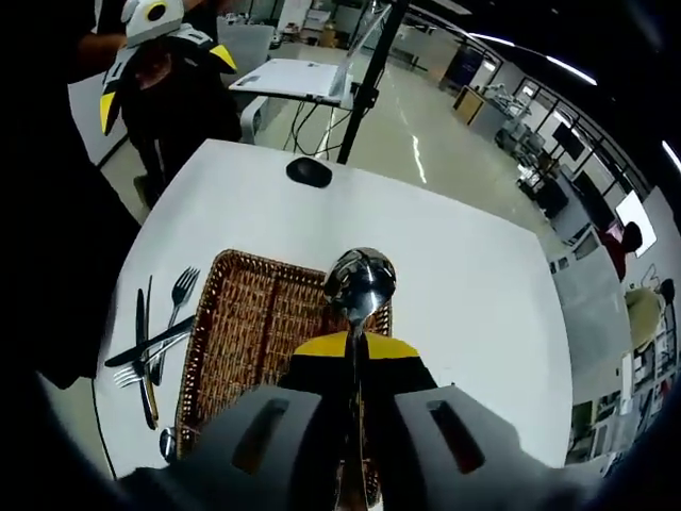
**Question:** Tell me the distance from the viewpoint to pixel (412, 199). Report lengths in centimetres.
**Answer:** Roughly 53.3 cm.

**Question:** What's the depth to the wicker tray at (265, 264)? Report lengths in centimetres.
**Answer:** Estimated at 29.6 cm.

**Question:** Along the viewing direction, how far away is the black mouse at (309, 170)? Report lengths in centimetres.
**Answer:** Depth: 45.3 cm.

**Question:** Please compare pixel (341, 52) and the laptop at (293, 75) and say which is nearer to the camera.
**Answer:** Closer: the laptop at (293, 75)

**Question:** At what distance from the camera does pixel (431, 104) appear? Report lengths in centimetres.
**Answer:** About 395.2 cm.

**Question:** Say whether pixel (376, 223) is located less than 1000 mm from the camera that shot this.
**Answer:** Yep

